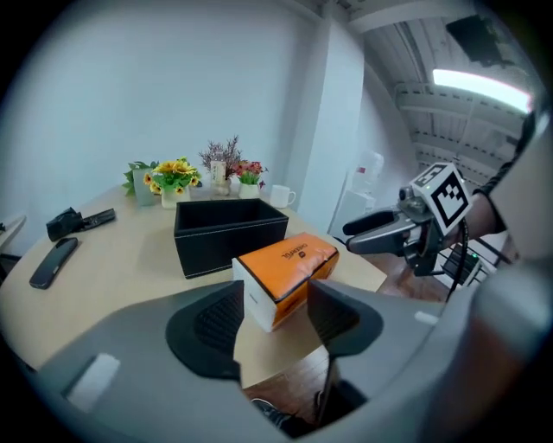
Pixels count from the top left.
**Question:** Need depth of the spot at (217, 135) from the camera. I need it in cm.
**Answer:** 74.9

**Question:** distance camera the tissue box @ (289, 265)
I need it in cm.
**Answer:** 15.8

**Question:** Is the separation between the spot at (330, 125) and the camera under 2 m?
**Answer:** yep

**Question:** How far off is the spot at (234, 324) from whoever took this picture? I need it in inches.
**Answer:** 2.8

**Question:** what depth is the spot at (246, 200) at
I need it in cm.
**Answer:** 32.6

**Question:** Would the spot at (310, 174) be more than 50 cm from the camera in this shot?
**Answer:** yep

